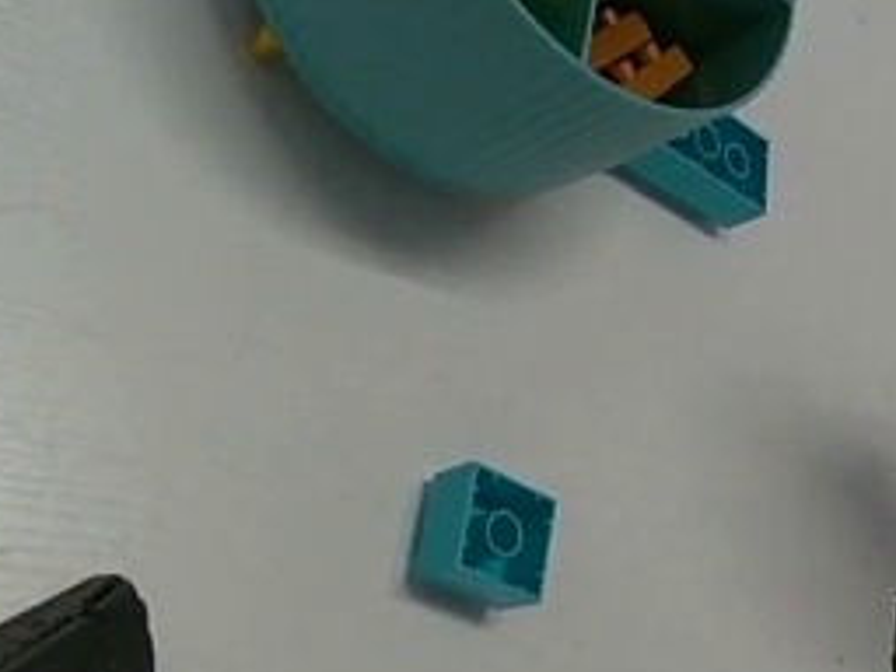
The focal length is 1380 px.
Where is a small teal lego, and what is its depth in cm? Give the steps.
Position in the image: (488, 523)
Opposite edges: (417, 523), (548, 548)
Span in pixels = √((548 - 417)² + (548 - 523)²) = 133 px
Physical span ≈ 3.8 cm
Depth = focal length × physical span / span in pixels = 1380 × 3.8 / 133 = 39.4 cm
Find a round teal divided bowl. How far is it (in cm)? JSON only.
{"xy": [446, 68], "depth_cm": 34.0}
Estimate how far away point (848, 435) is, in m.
0.55
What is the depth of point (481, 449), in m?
0.41
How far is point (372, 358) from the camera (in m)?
0.39
